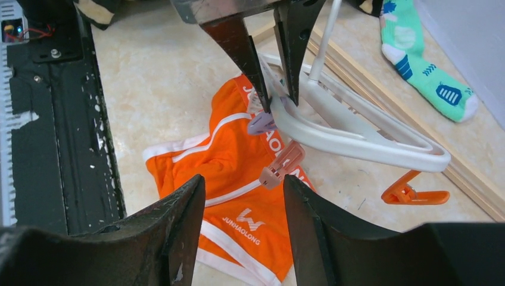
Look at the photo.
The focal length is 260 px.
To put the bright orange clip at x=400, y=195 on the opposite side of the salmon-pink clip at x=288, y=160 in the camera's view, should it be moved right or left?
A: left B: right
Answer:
A
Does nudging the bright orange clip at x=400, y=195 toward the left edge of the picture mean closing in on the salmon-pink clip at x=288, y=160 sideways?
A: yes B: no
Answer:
A
